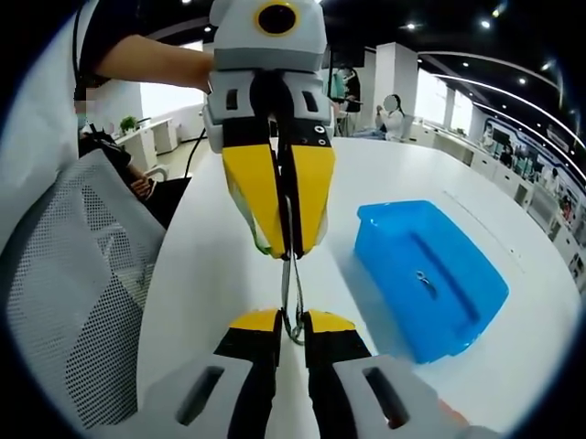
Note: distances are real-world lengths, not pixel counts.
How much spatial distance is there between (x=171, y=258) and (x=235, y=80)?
0.20 m

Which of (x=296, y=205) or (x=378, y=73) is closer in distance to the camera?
(x=296, y=205)

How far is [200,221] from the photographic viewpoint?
0.825ft

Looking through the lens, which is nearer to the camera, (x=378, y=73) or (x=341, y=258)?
(x=341, y=258)

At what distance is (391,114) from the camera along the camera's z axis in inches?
73.75

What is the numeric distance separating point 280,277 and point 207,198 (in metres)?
0.20

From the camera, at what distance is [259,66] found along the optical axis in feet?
0.34

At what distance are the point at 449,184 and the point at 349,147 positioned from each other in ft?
1.11

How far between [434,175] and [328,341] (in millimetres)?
587

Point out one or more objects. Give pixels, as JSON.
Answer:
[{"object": "tweezers", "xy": [291, 267]}]

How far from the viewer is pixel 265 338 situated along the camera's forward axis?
2.87 inches

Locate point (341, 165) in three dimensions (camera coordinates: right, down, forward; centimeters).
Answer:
(11.0, -14.0, 43.5)

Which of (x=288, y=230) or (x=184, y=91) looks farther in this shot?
(x=184, y=91)

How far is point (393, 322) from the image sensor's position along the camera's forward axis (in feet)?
0.47

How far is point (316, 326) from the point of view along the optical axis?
0.09 meters

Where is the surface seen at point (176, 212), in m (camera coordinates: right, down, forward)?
(-0.189, -0.018, 0.269)

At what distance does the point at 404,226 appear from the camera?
22.4cm

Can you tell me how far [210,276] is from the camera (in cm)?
18.0
